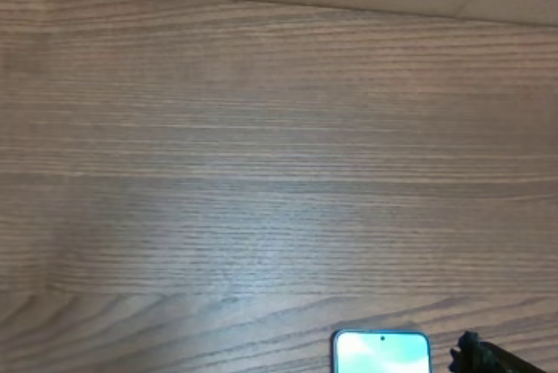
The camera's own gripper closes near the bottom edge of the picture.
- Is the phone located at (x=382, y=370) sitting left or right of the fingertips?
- Right
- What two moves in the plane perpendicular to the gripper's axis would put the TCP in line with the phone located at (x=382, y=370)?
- Right: 12.2 cm; down: 21.9 cm
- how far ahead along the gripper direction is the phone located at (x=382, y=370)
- 20.7 cm
